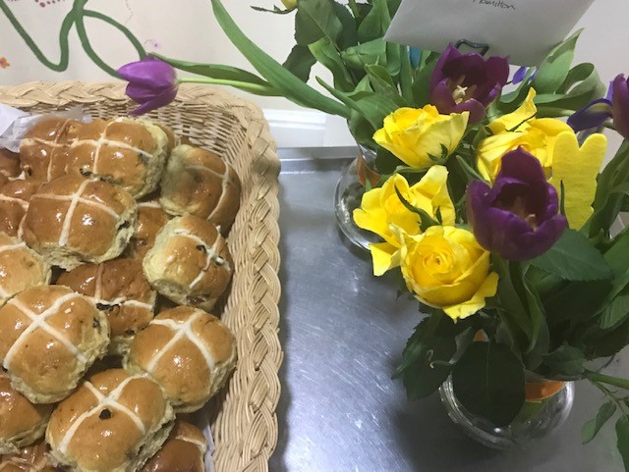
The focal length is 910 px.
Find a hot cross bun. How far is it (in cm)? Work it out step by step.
Pixel: (79, 221)
Edges: (23, 227), (135, 215)
Span in the image = √((135 - 23)² + (227 - 215)²) = 113 px
Physical span ≈ 8.7 cm
Depth = focal length · physical span / span in the image = 910 · 8.7 / 113 = 70.1 cm
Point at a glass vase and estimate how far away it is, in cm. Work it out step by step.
Pixel: (528, 419)
Edges: (454, 422), (571, 406)
Span in the image = √((571 - 454)² + (422 - 406)²) = 118 px
Physical span ≈ 8.9 cm
Depth = focal length · physical span / span in the image = 910 · 8.9 / 118 = 68.6 cm
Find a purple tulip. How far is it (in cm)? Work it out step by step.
Pixel: (516, 209)
Edges: (511, 151), (520, 259)
Span in the image = √((520 - 511)² + (259 - 151)²) = 108 px
Physical span ≈ 5.5 cm
Depth = focal length · physical span / span in the image = 910 · 5.5 / 108 = 46.3 cm
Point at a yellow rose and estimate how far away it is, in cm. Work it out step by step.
Pixel: (398, 215)
Edges: (371, 246), (447, 171)
Span in the image = √((447 - 371)² + (246 - 171)²) = 107 px
Physical span ≈ 6.1 cm
Depth = focal length · physical span / span in the image = 910 · 6.1 / 107 = 51.9 cm
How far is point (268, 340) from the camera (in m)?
0.67
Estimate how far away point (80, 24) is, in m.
0.88
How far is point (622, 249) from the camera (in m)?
0.52
